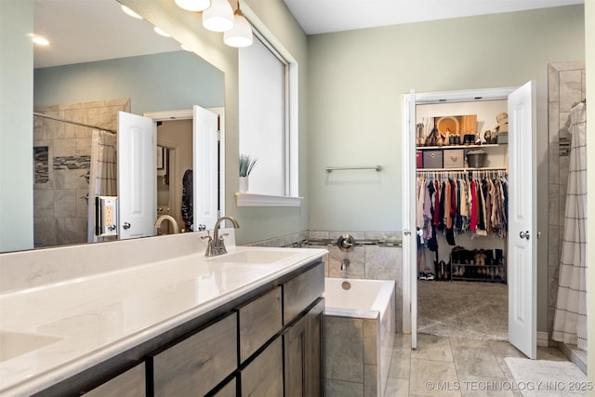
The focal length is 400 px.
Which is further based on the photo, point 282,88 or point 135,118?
point 282,88

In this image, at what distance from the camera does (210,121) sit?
2.02 m

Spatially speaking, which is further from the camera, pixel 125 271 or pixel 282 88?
pixel 282 88

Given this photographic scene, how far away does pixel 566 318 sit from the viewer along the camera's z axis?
9.92 ft

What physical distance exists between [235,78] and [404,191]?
185 cm

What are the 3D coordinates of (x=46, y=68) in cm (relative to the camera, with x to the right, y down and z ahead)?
(-73, -38, 116)

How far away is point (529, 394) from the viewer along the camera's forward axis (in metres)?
2.36

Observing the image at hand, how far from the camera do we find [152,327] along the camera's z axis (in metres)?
0.76

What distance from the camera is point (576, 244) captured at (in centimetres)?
289

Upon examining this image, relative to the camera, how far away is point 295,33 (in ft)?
11.0

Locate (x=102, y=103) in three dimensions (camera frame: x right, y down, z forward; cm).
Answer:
(-66, -32, 134)

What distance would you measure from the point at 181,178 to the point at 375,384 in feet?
5.01

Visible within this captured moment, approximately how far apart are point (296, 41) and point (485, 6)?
155cm

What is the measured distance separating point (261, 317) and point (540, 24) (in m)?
3.38

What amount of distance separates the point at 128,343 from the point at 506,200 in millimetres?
5415

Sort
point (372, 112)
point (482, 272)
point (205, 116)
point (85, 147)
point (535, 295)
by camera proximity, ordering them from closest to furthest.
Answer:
point (85, 147) → point (205, 116) → point (535, 295) → point (372, 112) → point (482, 272)

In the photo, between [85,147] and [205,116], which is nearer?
[85,147]

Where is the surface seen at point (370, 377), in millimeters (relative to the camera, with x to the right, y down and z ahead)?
(407, 995, 2217)

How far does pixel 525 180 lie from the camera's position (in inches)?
119

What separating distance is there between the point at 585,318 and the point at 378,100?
2293 mm

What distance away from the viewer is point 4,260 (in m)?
1.03

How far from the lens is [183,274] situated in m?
1.36

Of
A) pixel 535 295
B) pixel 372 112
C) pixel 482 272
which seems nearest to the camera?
pixel 535 295
